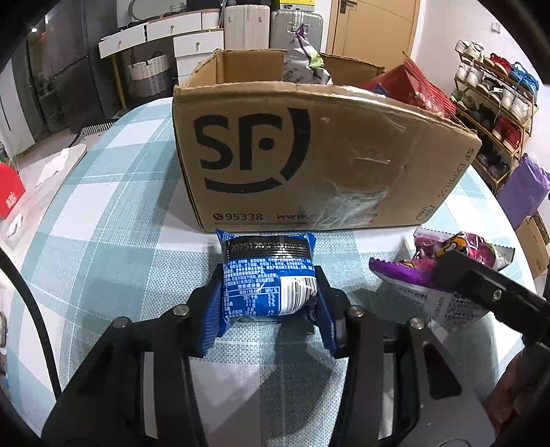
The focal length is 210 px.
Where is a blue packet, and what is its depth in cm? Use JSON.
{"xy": [268, 272], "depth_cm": 10.4}
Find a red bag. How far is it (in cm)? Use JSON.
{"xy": [426, 95], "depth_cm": 9.9}
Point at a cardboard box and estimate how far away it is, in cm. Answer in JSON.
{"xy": [272, 154], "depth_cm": 11.0}
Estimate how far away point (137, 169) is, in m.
0.223
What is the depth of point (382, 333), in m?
0.062
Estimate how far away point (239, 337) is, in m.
0.121
